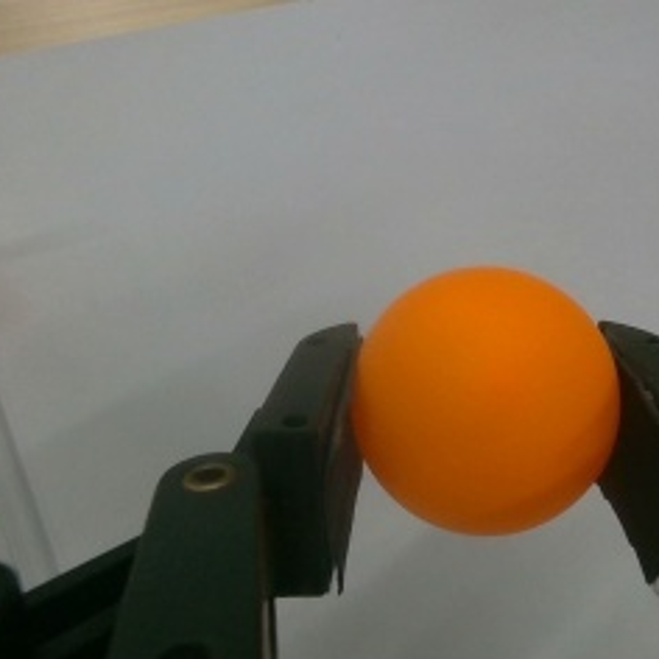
**Question:** How wide is the orange ball @ x=487, y=392 from the gripper's point of view?
**Answer:** around 35 millimeters

**Question:** Please report the distance between the lens and the orange ball @ x=487, y=392.
**Answer:** around 67 millimeters

